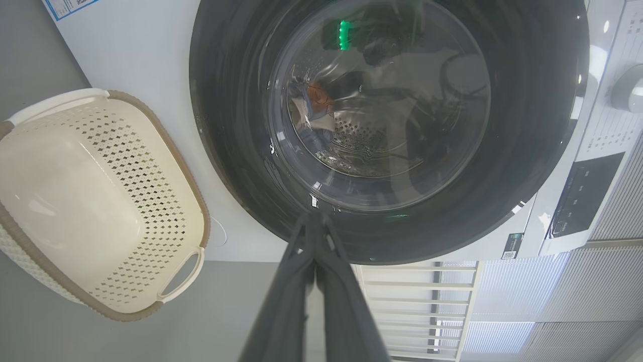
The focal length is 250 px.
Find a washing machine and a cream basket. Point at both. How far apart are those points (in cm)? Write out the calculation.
Washing machine: at (416, 117), depth ≈ 33.8 cm
Cream basket: at (106, 220), depth ≈ 41.5 cm
Offset in the image plane ≈ 53.0 cm
Depth offset = 41.5 - 33.8 = 7.7 cm
Total distance = √(offset in the image plane² + depth offset²) = √(53.0² + 7.7²) = 53.6 cm
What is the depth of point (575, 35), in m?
0.212
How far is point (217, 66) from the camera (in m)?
0.293
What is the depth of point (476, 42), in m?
0.261
